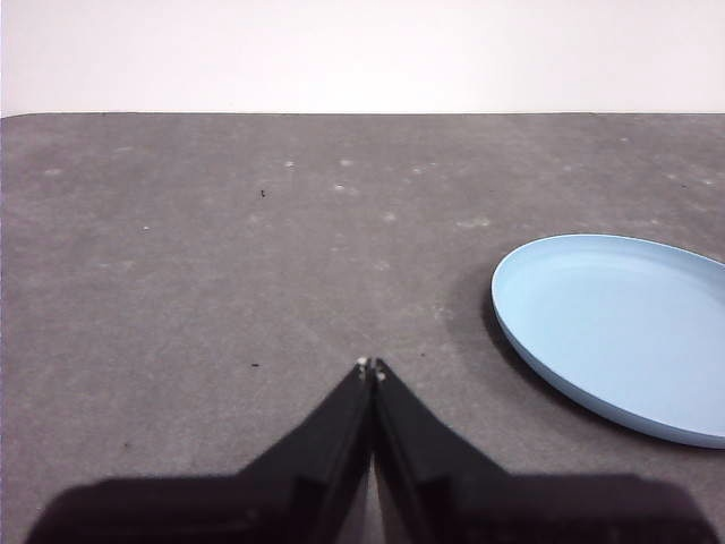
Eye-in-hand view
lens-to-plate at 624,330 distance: 33.9cm
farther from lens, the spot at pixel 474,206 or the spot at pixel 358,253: the spot at pixel 474,206
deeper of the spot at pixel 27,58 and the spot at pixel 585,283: the spot at pixel 27,58
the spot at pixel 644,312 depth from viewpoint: 35.7cm
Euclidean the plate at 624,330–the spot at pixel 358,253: 20.0cm
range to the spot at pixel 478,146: 66.1cm
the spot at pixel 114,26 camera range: 66.1cm
